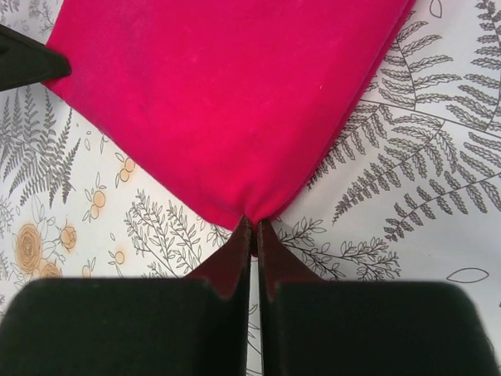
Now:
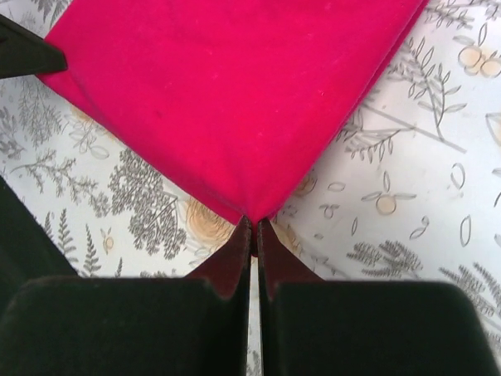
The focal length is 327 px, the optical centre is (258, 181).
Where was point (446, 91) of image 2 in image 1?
hidden
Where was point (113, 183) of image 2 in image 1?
hidden
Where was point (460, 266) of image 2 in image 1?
out of view
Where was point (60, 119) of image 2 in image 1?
[7, 265]
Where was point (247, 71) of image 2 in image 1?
hidden
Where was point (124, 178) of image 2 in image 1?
hidden
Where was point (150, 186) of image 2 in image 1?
hidden
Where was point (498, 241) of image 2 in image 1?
out of view
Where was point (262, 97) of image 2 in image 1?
hidden
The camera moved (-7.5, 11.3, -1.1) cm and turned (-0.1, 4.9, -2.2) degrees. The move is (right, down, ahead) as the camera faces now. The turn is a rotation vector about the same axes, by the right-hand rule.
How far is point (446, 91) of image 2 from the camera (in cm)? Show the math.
In image 1: hidden, so can't triangulate
Depth by eye ≈ 14.9 cm
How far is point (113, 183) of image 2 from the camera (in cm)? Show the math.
In image 1: hidden, so can't triangulate
Depth by eye ≈ 23.4 cm
